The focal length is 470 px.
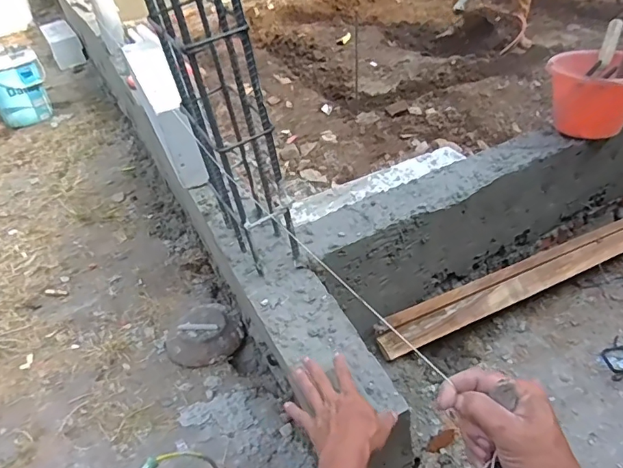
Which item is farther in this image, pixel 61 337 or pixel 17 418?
pixel 61 337

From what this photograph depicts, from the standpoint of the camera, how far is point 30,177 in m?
2.098

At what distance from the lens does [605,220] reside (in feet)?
4.590

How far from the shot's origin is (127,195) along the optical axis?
1916mm

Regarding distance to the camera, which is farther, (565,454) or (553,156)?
(553,156)

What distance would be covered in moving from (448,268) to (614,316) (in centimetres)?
46.9

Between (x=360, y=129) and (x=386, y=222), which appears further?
(x=360, y=129)

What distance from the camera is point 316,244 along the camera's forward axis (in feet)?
3.082

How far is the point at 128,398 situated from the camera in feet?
3.869

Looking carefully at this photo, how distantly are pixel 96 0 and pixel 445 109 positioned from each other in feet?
4.644

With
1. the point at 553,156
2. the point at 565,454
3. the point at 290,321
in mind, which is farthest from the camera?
the point at 553,156

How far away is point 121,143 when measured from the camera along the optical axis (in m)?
2.266

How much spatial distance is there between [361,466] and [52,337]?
1177mm

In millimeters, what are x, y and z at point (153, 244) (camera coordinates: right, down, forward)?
(-543, 39, 1671)

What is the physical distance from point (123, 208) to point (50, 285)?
421mm

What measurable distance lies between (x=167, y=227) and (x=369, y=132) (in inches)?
33.60

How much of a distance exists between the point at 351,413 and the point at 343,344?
0.188m

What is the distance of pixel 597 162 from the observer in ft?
3.979

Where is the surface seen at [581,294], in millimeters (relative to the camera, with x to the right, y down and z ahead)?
(729, 166, 1233)

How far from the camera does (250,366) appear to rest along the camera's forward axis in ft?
4.079

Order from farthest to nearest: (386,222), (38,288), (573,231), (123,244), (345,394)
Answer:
1. (123,244)
2. (38,288)
3. (573,231)
4. (386,222)
5. (345,394)

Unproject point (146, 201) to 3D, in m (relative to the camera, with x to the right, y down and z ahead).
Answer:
(-0.633, -0.122, 1.874)

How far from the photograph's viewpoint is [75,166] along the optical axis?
2142 mm
